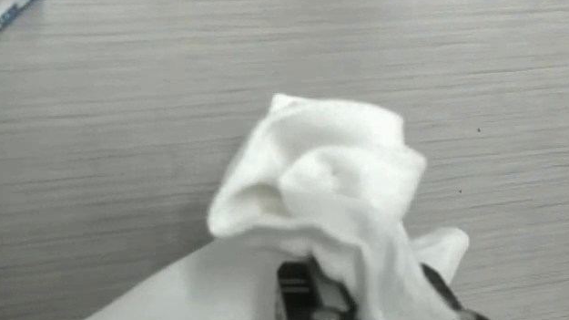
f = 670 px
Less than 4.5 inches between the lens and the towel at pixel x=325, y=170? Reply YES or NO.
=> NO
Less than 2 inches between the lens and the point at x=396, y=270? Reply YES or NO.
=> NO
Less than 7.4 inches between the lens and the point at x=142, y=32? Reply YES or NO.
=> NO
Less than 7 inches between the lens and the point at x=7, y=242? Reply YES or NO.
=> NO
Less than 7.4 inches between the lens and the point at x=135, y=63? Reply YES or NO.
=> NO
